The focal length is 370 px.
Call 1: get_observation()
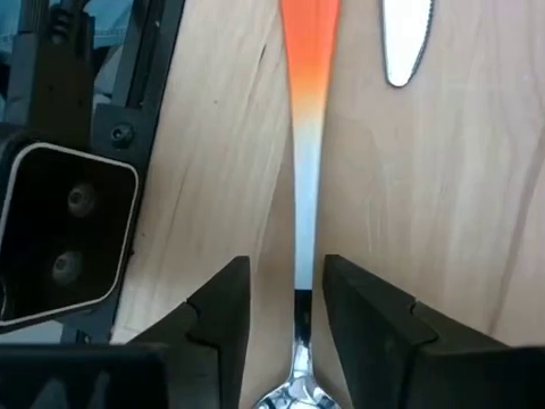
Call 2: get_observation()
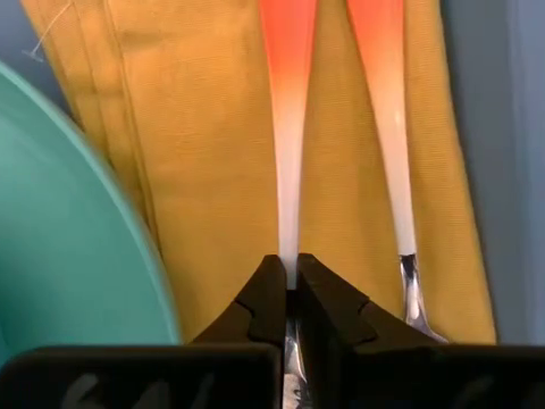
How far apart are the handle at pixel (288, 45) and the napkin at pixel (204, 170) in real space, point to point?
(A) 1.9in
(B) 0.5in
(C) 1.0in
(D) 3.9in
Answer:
(A) 1.9in
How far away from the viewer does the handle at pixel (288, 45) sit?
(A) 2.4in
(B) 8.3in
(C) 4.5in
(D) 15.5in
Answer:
(C) 4.5in
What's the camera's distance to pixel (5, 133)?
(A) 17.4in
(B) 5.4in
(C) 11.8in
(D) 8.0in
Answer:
(B) 5.4in
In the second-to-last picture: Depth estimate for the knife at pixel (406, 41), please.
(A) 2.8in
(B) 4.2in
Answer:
(B) 4.2in
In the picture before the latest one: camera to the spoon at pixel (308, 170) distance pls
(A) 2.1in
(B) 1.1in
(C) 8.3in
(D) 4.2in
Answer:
(D) 4.2in
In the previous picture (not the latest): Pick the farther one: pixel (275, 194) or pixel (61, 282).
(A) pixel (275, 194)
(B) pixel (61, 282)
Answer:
(A) pixel (275, 194)
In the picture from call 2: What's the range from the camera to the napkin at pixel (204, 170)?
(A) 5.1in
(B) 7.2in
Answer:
(A) 5.1in
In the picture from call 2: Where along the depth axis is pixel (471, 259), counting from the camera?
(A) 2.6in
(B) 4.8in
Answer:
(B) 4.8in
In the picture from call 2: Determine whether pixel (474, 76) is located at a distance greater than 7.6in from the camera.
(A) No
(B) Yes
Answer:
(A) No
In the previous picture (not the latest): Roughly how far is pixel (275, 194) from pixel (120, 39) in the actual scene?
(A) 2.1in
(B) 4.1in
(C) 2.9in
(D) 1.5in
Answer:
(C) 2.9in
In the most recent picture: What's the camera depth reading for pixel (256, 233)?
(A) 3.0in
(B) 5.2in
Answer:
(B) 5.2in
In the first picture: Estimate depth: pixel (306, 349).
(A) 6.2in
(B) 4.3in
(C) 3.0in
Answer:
(B) 4.3in
